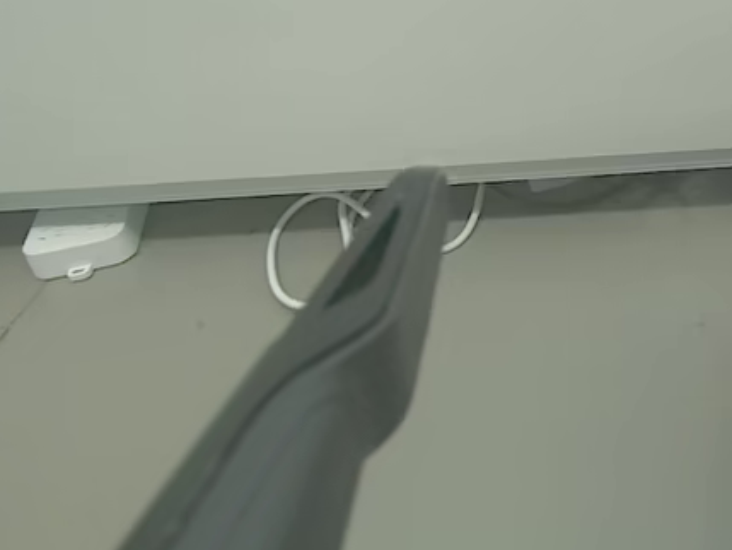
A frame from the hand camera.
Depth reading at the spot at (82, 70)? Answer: 29.5 inches
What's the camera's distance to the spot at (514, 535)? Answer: 22.2 inches
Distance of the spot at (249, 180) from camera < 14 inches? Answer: no
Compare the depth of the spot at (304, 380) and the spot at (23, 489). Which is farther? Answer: the spot at (23, 489)
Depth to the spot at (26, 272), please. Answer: 35.9 inches
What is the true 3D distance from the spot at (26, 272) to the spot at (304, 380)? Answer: 34.8 inches
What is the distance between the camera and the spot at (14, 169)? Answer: 33.4 inches
